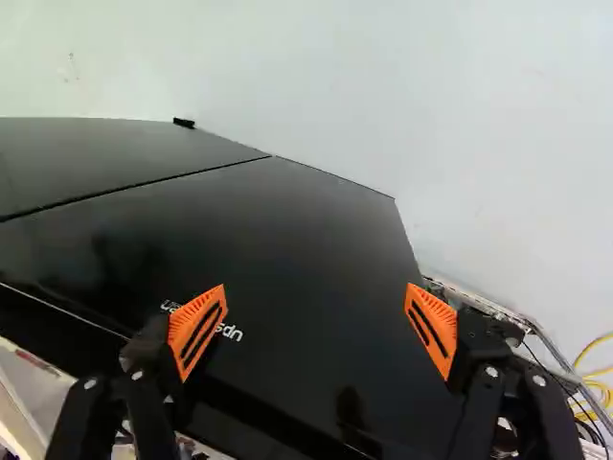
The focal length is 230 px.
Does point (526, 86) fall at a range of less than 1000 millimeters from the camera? yes
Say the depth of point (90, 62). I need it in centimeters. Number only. 86.5
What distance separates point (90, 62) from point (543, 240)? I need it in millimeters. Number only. 1833
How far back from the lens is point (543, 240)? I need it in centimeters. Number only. 77.3
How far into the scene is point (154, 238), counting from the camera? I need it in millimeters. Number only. 262
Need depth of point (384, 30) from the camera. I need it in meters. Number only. 0.643
